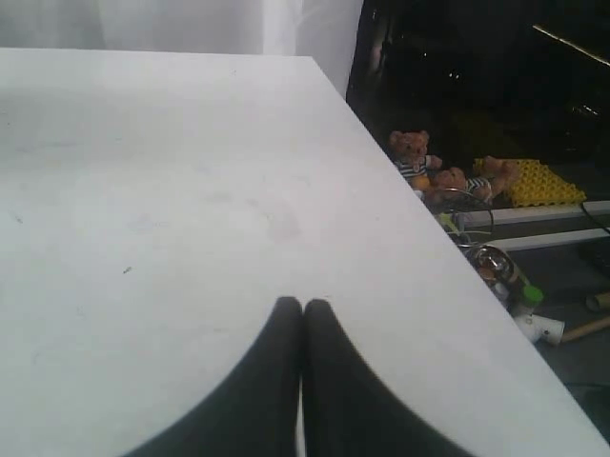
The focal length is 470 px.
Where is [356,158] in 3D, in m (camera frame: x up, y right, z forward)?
(0.053, 0.056, 0.498)

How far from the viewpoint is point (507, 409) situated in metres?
0.281

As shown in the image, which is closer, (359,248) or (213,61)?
(359,248)

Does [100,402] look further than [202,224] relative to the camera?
No

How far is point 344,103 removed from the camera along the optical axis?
0.609m

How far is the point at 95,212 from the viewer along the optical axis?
0.382m

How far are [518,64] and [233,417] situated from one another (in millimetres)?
2801

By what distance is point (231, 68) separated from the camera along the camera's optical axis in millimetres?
659

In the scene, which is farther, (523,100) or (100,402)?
(523,100)

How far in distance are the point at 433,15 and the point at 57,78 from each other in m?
2.077

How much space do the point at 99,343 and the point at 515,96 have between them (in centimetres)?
274.2

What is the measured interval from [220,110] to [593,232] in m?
1.492

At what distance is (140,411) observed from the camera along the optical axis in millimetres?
257

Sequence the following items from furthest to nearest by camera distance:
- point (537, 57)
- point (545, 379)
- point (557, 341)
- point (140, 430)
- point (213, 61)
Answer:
point (537, 57) > point (557, 341) > point (213, 61) > point (545, 379) > point (140, 430)

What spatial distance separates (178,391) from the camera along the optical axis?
26.8cm

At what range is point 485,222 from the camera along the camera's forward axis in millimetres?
1505

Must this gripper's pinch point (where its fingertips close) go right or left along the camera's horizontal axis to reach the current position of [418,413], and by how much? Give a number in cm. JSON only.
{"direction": "right", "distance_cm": 6.7}

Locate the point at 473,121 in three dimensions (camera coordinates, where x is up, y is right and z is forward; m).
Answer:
(0.411, 0.796, 2.224)

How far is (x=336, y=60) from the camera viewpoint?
0.843 metres

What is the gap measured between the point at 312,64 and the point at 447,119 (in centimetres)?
163.4

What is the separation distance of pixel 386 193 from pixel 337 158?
0.073 meters

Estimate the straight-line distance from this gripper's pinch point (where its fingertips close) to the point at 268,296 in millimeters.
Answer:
215

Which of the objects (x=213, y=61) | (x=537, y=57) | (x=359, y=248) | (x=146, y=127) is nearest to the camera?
(x=359, y=248)

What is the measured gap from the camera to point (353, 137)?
1.753 feet

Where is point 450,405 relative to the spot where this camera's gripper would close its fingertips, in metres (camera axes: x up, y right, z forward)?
(-0.084, 0.087, 0.160)

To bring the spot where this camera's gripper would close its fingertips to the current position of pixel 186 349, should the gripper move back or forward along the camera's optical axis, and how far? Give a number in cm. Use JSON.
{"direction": "forward", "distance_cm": 17.0}

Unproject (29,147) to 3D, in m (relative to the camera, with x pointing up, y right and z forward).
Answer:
(0.058, -0.257, 0.444)
